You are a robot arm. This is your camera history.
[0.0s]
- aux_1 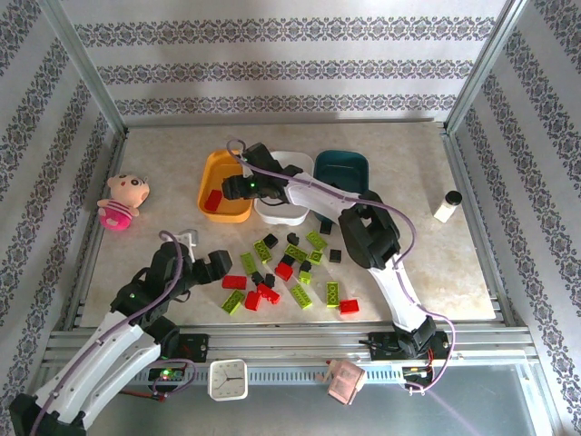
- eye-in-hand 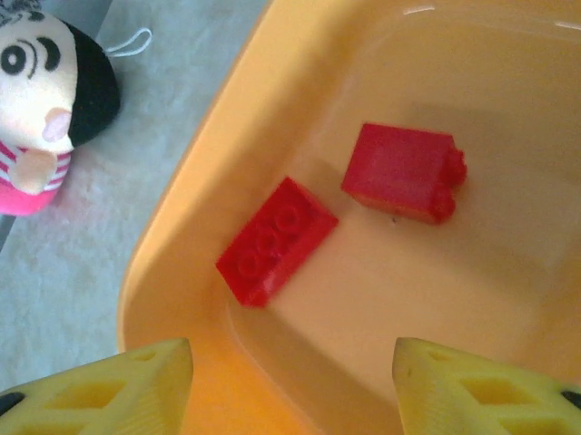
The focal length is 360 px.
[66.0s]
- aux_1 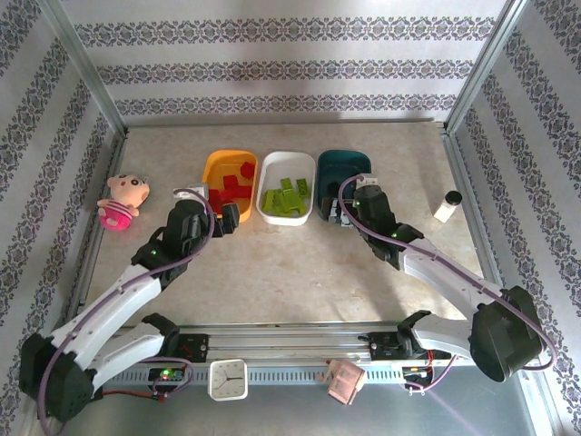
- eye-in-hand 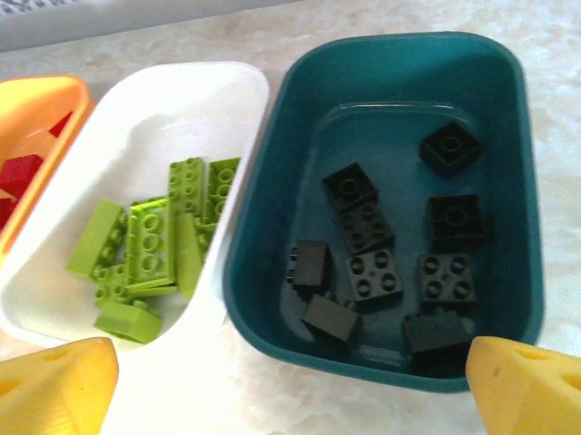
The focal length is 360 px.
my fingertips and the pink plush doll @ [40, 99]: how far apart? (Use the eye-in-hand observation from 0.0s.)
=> 0.278 m from the fingertips.
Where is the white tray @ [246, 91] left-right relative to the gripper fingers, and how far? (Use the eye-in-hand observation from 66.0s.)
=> Something like 0.038 m left.
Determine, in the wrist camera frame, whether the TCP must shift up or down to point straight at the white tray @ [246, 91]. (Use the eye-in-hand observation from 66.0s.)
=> The gripper should go up.
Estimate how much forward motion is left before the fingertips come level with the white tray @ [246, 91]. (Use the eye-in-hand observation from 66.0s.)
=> 0.261 m ahead.
